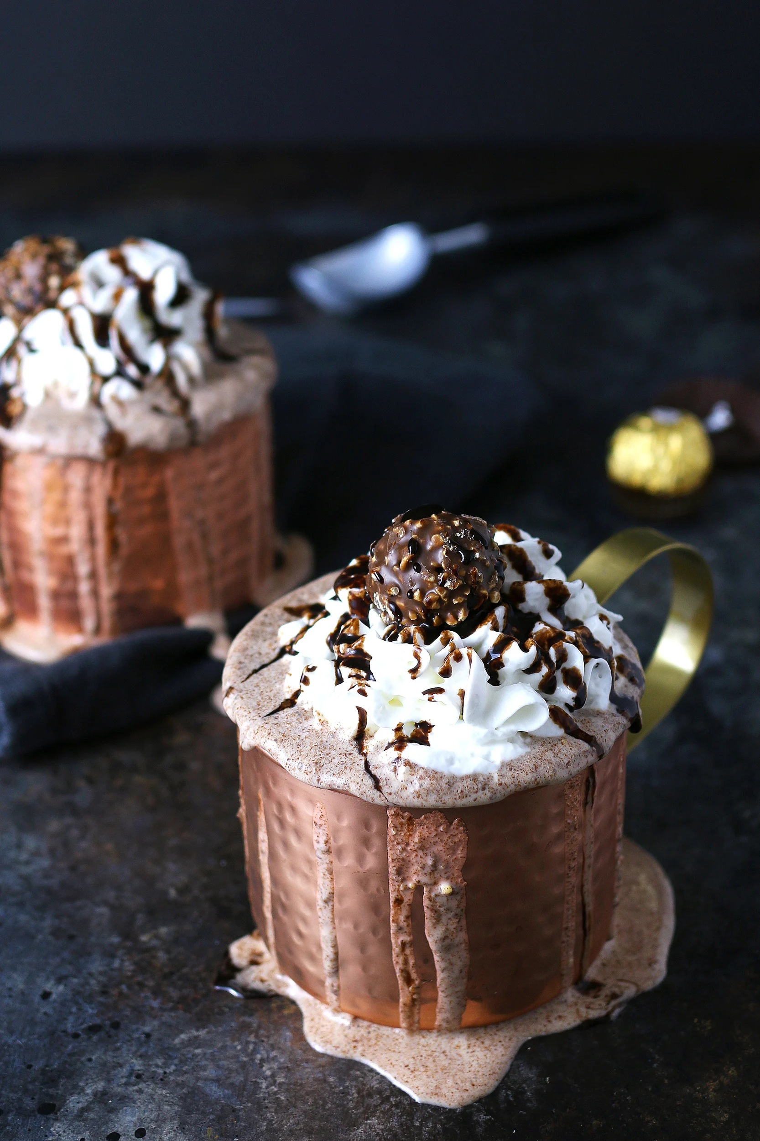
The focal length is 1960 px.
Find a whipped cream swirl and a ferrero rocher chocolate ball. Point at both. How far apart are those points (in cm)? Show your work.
Whipped cream swirl: pixel (460, 667), depth ~ 40.1 cm
Ferrero rocher chocolate ball: pixel (434, 567), depth ~ 40.2 cm
Difference in the image plane ~ 2.1 cm
Depth difference = 40.2 - 40.1 = 0.1 cm
Total distance = sqrt(difference in the image plane**2 + depth difference**2) = sqrt(2.1**2 + 0.1**2) = 2.1 cm
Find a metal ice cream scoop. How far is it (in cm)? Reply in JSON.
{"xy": [418, 247], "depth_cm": 79.8}
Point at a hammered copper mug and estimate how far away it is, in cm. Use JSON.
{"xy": [459, 863], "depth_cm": 40.4}
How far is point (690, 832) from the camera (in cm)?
48.3
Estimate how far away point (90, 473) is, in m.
0.528
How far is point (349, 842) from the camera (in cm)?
40.8
